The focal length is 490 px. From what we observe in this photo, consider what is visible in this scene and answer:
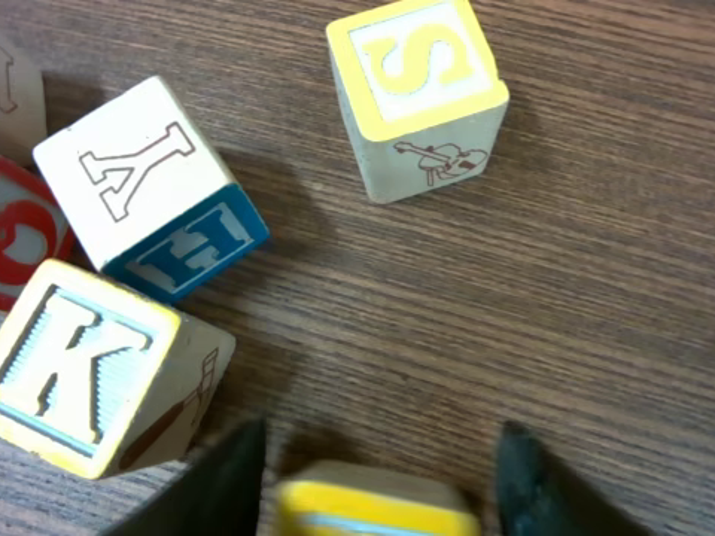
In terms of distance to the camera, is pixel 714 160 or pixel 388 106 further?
pixel 714 160

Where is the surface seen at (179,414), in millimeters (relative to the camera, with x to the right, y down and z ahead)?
(-35, 29, 96)

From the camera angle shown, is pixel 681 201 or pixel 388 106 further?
pixel 681 201

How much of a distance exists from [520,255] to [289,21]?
9.2cm

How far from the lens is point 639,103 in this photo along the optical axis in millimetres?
124

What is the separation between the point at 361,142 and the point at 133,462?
2.84 inches

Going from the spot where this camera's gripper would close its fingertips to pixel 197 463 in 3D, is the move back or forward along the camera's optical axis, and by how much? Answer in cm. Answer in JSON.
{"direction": "back", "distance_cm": 2.1}

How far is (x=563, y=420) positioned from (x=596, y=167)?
63mm

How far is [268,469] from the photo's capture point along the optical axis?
0.348 feet

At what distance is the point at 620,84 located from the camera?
12.6 cm

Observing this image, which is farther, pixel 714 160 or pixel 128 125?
pixel 714 160

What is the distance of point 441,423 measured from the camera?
10.6 cm

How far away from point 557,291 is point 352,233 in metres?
0.051

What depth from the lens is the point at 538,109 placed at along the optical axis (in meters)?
0.126

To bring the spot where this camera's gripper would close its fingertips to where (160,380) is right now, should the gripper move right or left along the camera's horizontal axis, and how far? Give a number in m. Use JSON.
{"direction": "left", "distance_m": 0.038}

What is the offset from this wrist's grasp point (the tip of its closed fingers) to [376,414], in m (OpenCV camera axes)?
(0.000, -0.002, 0.013)

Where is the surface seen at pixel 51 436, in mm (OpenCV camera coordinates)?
(-50, 28, 81)

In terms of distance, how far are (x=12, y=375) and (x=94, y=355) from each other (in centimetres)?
1.5

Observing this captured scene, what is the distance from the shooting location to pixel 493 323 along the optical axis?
0.365ft

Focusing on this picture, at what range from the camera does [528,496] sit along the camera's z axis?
0.073 meters

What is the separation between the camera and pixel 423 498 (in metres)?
0.080

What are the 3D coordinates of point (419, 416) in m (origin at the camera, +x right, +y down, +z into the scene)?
(0.014, 0.033, 0.107)

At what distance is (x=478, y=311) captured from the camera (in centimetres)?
11.2

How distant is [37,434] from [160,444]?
0.066 feet

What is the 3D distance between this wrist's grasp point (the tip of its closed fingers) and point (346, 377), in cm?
2.0
